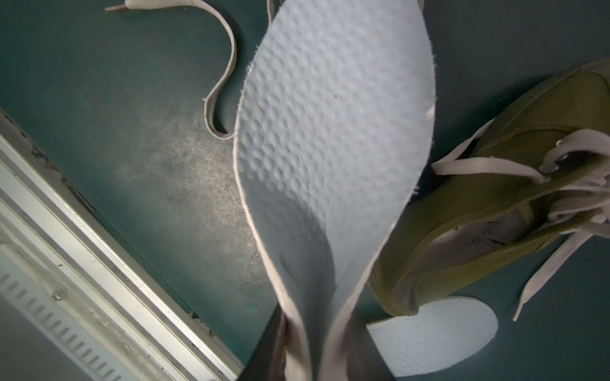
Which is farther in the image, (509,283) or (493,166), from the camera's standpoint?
(509,283)

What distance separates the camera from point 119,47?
0.192m

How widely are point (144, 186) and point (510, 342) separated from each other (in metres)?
0.428

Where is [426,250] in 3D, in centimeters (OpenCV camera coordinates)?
(9.5, 4.7, 17.1)

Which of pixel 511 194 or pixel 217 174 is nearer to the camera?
pixel 511 194

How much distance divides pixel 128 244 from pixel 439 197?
304 mm

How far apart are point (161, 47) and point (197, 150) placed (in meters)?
0.089

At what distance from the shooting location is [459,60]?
7.61 inches

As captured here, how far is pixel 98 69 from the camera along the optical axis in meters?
0.196

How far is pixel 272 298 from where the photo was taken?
9.23 inches

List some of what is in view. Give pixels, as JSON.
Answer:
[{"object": "pale insole", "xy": [329, 132]}]

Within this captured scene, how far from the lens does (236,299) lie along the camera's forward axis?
235 millimetres

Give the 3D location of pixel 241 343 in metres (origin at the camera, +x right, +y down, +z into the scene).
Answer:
(-0.077, 0.167, 0.245)

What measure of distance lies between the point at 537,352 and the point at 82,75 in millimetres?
547

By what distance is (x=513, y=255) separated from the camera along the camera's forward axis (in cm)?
16.0

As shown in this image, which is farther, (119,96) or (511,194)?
(119,96)

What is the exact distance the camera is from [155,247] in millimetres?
225

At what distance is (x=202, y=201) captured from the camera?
0.216m
